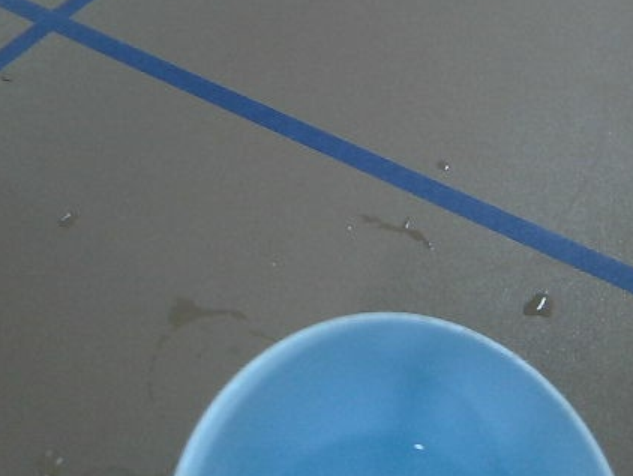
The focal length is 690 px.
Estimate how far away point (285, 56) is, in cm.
30.5
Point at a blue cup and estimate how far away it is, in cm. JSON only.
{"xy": [375, 419], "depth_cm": 16.0}
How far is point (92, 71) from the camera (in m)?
0.296
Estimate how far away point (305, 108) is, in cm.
28.5
